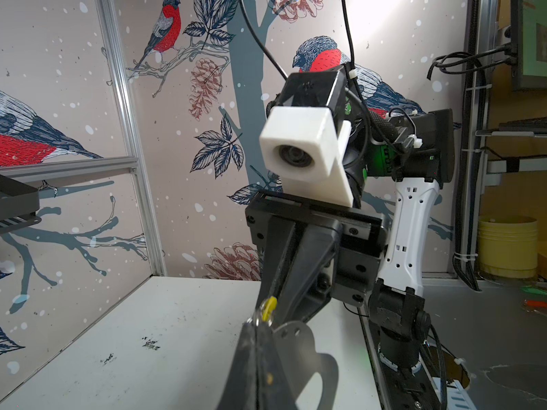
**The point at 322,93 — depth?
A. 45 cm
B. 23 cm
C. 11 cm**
C

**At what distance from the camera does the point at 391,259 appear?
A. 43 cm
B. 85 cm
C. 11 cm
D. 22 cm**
A

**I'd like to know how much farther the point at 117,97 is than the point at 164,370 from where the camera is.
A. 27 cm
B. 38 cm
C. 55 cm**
A

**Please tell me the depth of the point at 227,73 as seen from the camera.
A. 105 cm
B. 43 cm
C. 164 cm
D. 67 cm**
D

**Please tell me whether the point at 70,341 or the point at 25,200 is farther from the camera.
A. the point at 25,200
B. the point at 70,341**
B

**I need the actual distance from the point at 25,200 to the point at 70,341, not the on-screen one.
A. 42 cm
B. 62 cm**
A

